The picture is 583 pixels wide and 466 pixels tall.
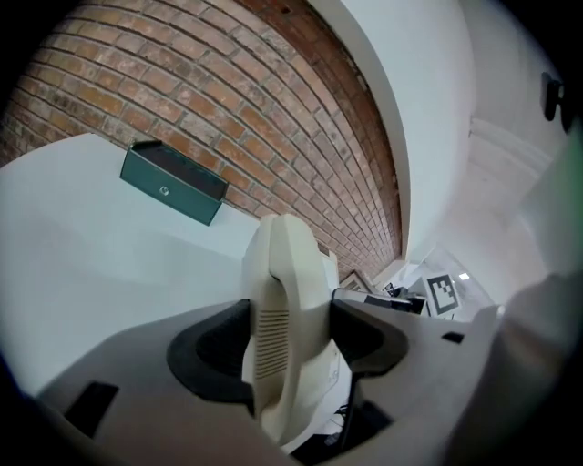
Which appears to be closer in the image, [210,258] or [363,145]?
[210,258]

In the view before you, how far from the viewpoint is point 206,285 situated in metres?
0.20

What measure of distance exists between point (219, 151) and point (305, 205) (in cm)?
40.9

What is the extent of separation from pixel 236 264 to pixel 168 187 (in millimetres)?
223

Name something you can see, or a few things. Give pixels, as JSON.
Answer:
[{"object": "handset", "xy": [282, 300]}]

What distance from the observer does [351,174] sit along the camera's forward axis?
606 mm

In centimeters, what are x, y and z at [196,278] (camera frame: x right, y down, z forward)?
(-15.9, 7.6, 20.0)

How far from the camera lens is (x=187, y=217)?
27.3 cm

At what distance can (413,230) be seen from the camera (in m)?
1.18

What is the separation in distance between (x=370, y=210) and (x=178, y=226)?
1006mm

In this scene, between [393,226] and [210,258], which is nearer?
[210,258]

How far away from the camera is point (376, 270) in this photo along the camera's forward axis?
6.658 ft

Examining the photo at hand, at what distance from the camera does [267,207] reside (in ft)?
1.81

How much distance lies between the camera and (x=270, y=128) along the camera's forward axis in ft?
1.22

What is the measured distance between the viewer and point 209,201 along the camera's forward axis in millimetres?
275

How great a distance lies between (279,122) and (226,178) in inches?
9.92

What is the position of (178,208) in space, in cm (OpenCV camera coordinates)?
(-25.3, -5.5, 25.6)

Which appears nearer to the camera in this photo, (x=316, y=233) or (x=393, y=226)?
(x=316, y=233)
